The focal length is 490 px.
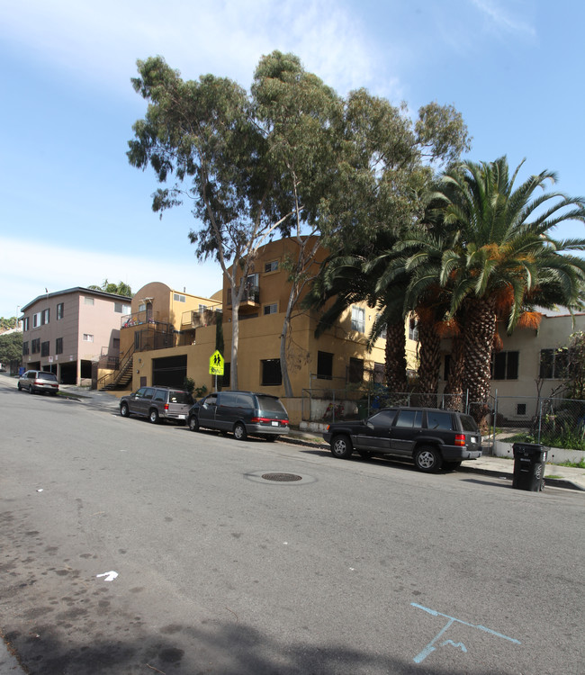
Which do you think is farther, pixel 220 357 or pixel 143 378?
pixel 143 378

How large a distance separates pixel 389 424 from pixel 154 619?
996 centimetres

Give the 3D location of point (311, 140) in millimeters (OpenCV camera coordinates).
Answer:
(769, -7812, 19641)

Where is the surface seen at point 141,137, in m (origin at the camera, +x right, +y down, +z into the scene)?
(-7.59, -10.08, 24.89)

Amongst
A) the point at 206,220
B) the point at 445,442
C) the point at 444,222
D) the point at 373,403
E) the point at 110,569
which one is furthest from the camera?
the point at 206,220

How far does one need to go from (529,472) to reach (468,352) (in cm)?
723

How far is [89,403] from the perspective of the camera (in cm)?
2916

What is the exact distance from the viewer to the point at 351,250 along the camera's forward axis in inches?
790

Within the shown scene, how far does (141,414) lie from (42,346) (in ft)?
115

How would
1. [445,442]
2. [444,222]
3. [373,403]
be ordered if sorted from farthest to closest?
[373,403]
[444,222]
[445,442]

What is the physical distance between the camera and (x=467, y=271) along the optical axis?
16.3 meters

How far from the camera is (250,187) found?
25.2 metres

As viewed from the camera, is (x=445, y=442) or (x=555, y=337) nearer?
(x=445, y=442)

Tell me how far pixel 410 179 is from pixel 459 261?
4117mm

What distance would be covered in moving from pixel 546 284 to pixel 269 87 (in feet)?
44.5

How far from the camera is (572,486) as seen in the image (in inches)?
454

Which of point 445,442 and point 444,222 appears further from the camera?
point 444,222

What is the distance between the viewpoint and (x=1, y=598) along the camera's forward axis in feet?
14.1

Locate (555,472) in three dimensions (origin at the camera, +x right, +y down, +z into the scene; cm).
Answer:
(685, 353, 1287)

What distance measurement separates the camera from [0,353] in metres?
74.0

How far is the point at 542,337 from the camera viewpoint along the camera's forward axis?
2125cm

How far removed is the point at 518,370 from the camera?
21.9 metres

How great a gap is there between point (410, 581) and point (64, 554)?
11.8 feet
